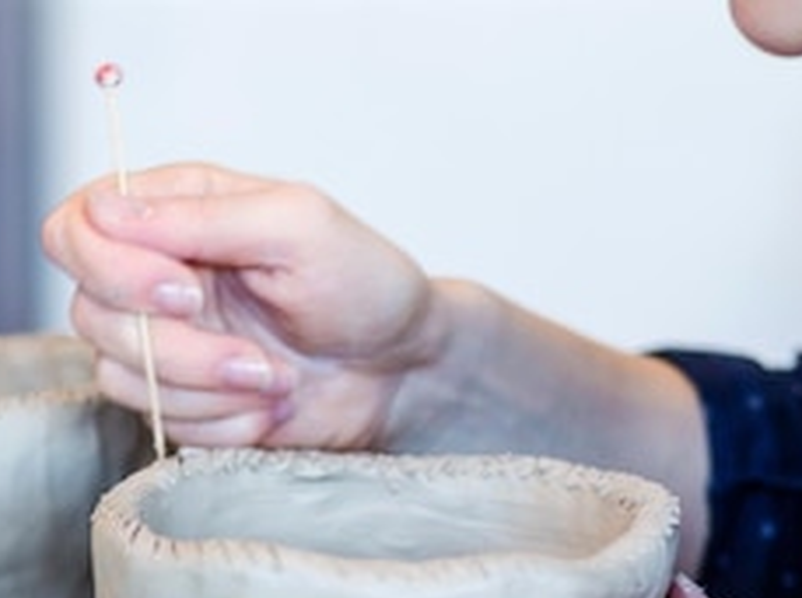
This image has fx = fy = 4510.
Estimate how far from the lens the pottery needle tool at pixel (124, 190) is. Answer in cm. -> 129.2 centimetres.
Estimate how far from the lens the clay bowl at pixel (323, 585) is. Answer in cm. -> 112.5 centimetres.
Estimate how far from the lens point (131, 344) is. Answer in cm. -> 128.7 centimetres.
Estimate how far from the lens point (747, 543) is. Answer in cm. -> 143.8 centimetres.
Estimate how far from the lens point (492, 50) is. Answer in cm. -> 200.8 centimetres.
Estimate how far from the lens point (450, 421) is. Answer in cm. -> 140.5 centimetres.
